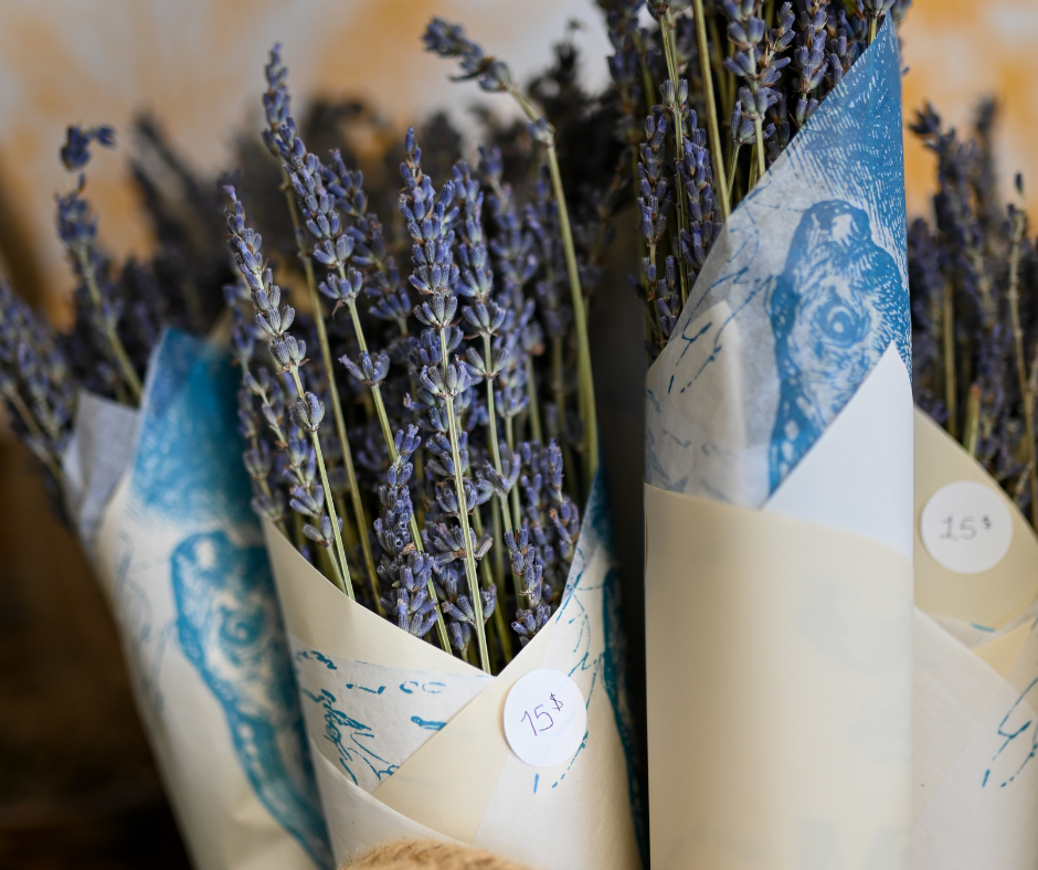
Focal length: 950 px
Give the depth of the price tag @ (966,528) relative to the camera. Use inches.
9.9 inches.
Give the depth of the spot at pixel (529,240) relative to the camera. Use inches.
9.9 inches.
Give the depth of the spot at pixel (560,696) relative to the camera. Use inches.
9.2 inches.
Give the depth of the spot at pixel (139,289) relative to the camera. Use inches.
12.6 inches.
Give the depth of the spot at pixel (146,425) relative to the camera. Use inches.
11.1 inches.
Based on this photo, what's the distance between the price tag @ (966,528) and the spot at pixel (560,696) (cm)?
11.7 centimetres.
